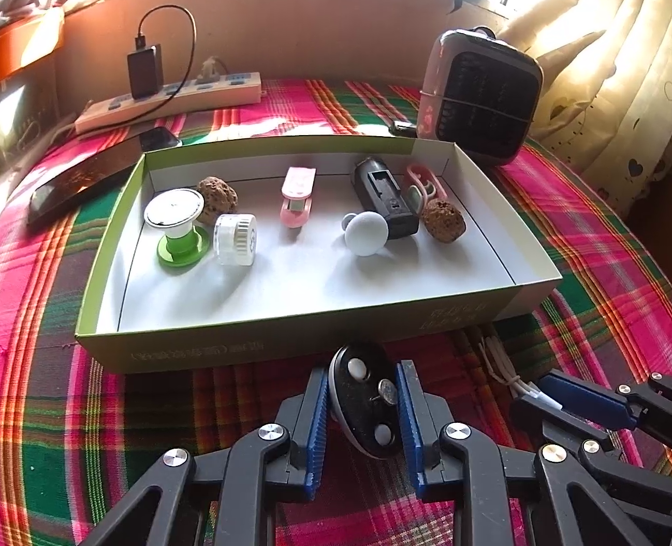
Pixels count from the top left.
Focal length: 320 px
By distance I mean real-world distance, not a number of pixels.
The estimated distance from the spot at pixel (276, 448) to the spot at pixel (403, 377) is 5.2 cm.
Relative to the camera, the spot at pixel (276, 448) sits at a depth of 7.1 cm.
The vector from the spot at pixel (157, 362) to the spot at pixel (151, 442) has a length of 3.6 cm.
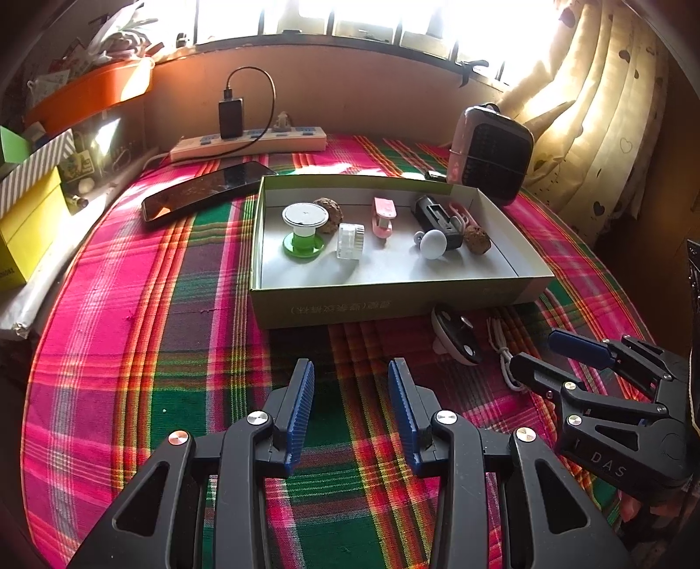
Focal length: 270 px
The estimated distance from the spot at pixel (531, 219) to the spot at pixel (271, 407) is 44.1 cm.
Relative to the camera, the spot at pixel (309, 95) sits at a depth of 42.7 cm.
The vector from the spot at pixel (336, 137) to the spot at pixel (267, 97) has a length of 17.1 cm.
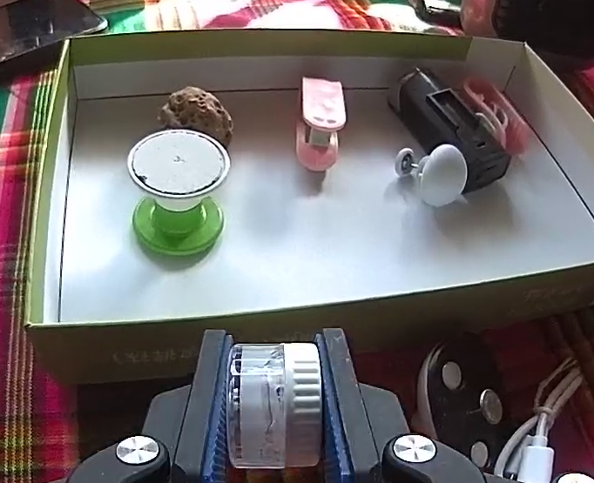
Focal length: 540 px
The estimated distance from the spot at pixel (557, 62) to the spot at pixel (49, 187) is 31.9 cm.
Relative to the camera, the spot at pixel (49, 177) sits at a depth of 16.3 cm.
The vector from the spot at pixel (237, 263) to the spot at pixel (49, 177) has a length of 7.1 cm.
